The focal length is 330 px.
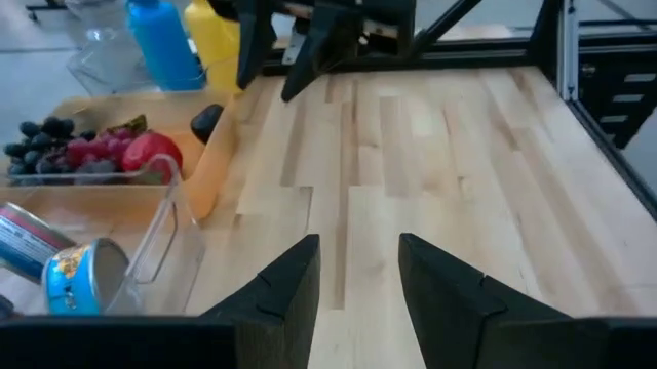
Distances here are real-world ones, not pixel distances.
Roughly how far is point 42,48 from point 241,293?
162.03 inches

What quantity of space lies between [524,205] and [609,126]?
43.7 cm

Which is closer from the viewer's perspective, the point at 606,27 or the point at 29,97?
the point at 606,27

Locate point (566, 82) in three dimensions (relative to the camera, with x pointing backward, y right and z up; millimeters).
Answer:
(-497, 355, 159)

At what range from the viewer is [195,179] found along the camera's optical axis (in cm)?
34.7

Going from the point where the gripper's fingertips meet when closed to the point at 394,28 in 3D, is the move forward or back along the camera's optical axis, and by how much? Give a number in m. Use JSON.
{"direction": "forward", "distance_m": 0.142}

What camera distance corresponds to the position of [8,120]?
7.151 ft

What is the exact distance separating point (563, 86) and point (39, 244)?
676 mm

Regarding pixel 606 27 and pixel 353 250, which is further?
pixel 606 27

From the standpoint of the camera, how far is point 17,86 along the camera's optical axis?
2516 millimetres

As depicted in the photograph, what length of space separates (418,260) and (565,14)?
23.25 inches

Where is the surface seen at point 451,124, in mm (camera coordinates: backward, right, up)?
(-474, 171, 90)

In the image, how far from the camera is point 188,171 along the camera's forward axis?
0.443m

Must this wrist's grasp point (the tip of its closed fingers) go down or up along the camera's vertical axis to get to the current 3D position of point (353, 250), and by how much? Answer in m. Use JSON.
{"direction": "down", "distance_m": 0.046}

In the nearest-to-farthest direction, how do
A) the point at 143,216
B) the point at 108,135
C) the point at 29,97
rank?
1. the point at 143,216
2. the point at 108,135
3. the point at 29,97

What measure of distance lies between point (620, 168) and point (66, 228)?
66.2 centimetres

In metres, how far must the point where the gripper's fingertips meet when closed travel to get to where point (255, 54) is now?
0.217

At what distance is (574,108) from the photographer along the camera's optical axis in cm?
48.1

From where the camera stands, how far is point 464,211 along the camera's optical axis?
14.44 inches

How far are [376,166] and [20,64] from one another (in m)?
3.749

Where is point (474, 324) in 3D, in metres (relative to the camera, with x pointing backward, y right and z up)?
(-0.062, 0.027, -0.026)

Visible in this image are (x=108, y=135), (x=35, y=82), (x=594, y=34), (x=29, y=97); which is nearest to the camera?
(x=108, y=135)

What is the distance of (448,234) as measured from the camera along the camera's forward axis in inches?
13.71

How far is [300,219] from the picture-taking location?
0.377 m

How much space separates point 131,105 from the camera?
48.1 cm

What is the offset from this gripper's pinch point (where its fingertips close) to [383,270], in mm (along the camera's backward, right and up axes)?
(-216, 41, -62)

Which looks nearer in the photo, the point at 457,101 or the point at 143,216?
the point at 143,216
